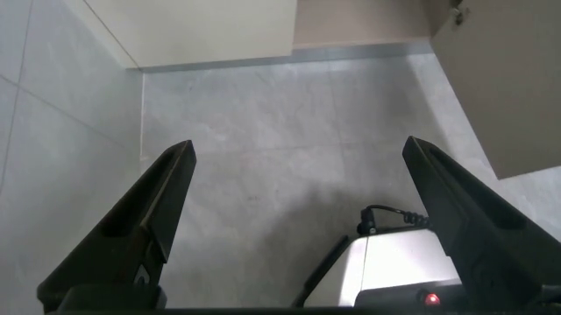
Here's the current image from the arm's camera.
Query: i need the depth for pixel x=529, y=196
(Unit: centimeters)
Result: It's roughly 77.9 cm from the lens.
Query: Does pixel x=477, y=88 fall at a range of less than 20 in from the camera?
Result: No.
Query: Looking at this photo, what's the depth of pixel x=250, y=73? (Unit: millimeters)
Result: The camera is 847 mm from pixel x=250, y=73.
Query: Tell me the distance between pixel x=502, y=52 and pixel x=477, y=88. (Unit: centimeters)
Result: Looks like 9.2 cm.
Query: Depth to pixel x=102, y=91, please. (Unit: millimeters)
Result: Depth: 614 mm.
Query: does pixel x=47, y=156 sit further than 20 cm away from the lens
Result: Yes.
